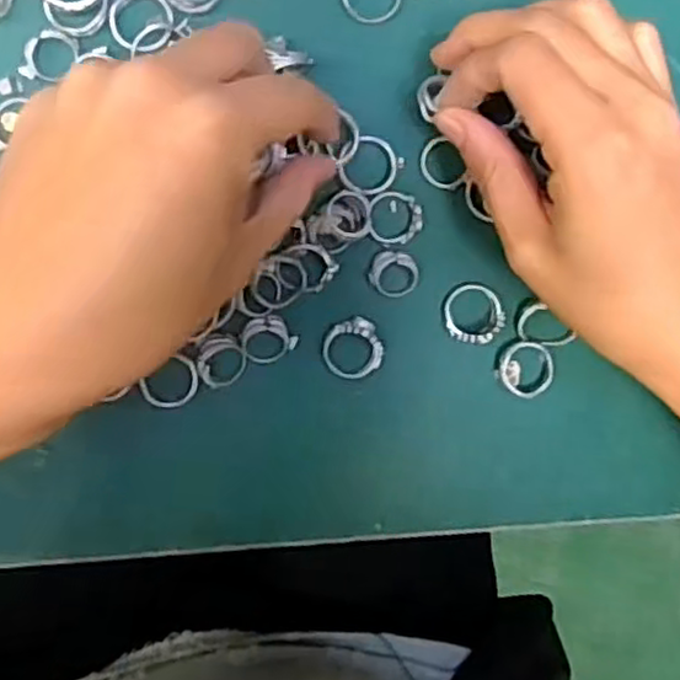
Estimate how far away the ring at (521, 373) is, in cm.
30.7
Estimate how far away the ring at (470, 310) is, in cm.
30.4
